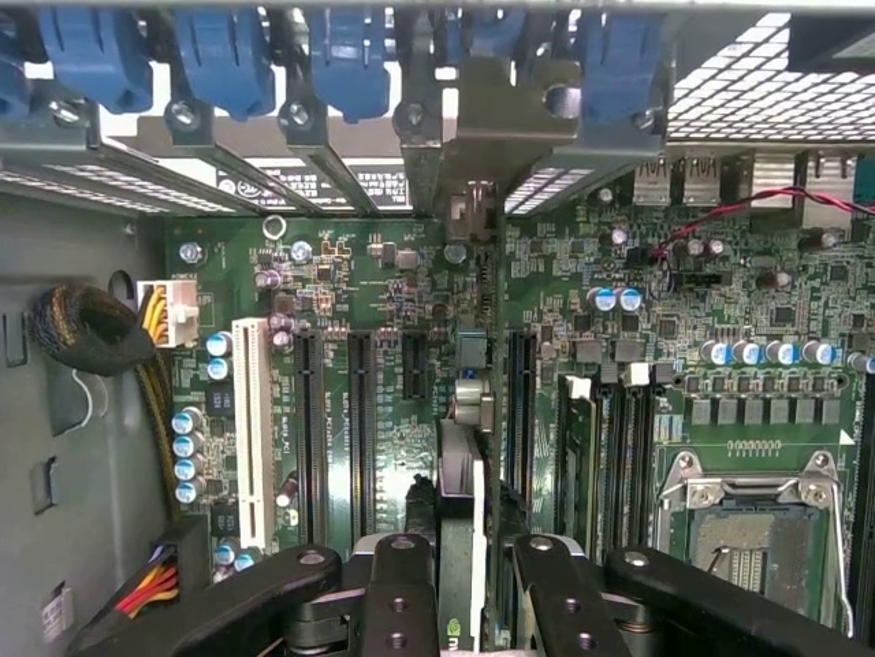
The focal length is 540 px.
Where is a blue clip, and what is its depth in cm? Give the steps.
Location: (343, 55)
Edges: (312, 67), (384, 62)
Apparent size = sqrt((384 - 312)^2 + (67 - 62)^2) = 72 px
Actual size ≈ 1.1 cm
Depth = focal length * actual size / apparent size = 540 * 1.1 / 72 = 8.2 cm
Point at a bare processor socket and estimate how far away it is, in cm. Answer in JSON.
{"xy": [744, 520], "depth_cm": 21.6}
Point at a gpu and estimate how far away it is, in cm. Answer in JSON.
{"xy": [464, 507], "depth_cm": 12.9}
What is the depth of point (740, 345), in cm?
20.6
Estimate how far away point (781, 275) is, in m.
0.196
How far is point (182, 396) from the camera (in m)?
0.209
